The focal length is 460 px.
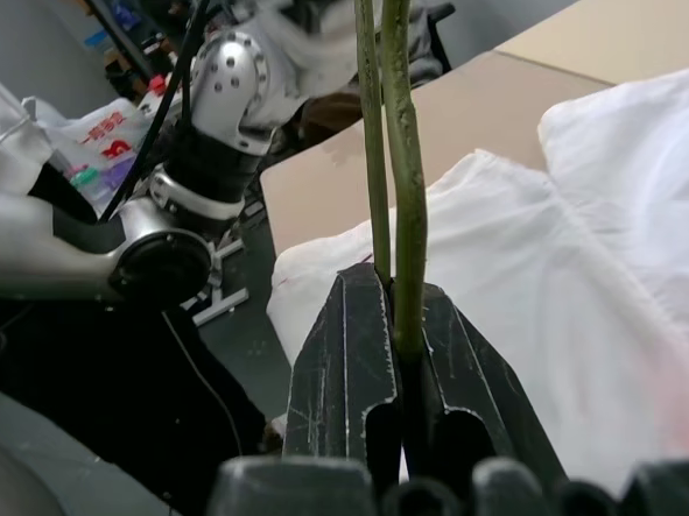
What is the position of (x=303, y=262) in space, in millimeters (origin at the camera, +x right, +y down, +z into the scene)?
(-37, 4, 418)

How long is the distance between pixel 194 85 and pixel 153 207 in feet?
0.279

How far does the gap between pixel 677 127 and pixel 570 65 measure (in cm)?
22.9

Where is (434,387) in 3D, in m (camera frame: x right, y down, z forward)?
(0.012, 0.017, 0.062)

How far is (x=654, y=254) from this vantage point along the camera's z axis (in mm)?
273

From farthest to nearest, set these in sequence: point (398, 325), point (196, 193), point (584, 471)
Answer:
point (196, 193) > point (584, 471) > point (398, 325)

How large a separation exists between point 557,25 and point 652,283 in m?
0.527

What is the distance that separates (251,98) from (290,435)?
24.5 centimetres

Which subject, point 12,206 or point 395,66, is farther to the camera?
point 12,206

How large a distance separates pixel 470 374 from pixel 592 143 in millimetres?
376

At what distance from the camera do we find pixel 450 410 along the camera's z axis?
59 mm

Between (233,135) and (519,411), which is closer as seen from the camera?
(519,411)

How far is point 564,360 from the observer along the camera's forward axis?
258 mm

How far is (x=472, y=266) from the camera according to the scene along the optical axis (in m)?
0.341

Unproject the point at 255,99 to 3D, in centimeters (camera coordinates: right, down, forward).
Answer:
(-5.2, -9.3, 27.0)

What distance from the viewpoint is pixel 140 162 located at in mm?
307

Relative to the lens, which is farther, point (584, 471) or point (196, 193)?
point (196, 193)

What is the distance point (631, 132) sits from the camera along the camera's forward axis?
1.179 feet

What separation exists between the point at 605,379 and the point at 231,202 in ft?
0.826

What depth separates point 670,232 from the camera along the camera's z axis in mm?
278

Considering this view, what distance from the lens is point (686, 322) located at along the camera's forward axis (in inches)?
9.39

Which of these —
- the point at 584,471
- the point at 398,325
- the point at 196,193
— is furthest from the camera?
the point at 196,193

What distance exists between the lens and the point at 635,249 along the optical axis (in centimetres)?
28.1
